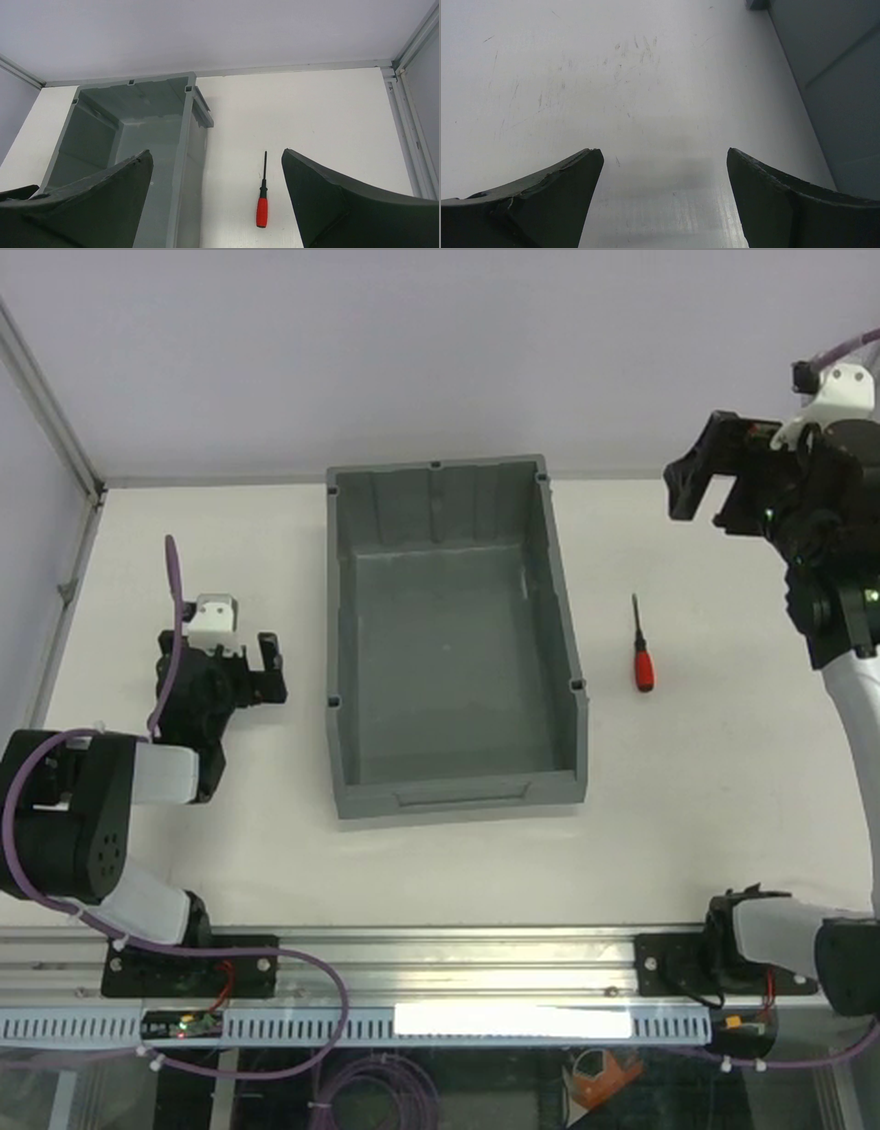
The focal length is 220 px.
**Question:** Which way, and how far, should the hand shift sideways to be centered on the screwdriver seen at (262, 199)?
**Answer:** Approximately 3.4 inches to the right.

**Question:** Approach-axis distance from fingertips to the screwdriver seen at (262, 199), please.
**Answer:** Around 3.7 inches to go.

